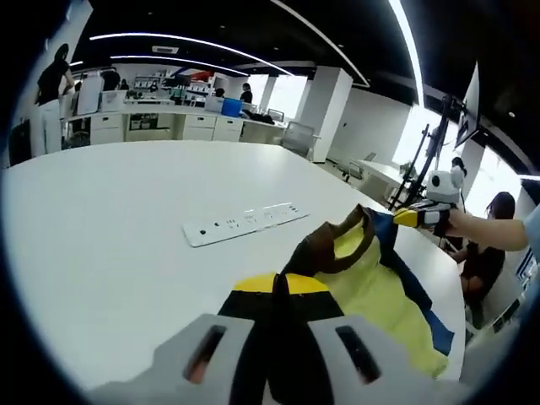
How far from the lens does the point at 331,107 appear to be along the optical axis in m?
3.627

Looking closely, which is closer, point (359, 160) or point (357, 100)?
point (359, 160)

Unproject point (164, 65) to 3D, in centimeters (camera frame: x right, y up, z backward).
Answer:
(-388.6, 452.0, -383.3)

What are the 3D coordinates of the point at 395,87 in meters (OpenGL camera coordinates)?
(2.866, 2.707, -3.024)

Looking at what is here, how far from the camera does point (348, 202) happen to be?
59.1cm

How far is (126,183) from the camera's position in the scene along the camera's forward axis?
0.301m

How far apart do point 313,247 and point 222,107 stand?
2566mm

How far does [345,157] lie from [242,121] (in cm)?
337.7

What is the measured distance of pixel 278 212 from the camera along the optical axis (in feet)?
1.311

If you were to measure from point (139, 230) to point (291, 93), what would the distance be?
18.816 feet

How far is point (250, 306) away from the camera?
72mm

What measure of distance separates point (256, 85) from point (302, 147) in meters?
4.565

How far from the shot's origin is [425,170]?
696 mm

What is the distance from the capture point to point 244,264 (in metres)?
0.244

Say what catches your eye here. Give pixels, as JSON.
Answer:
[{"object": "garment", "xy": [371, 291]}, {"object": "white table", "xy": [110, 253]}]

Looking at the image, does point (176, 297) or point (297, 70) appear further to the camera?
point (297, 70)

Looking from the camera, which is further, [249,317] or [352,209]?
[352,209]

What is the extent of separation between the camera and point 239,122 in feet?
7.050
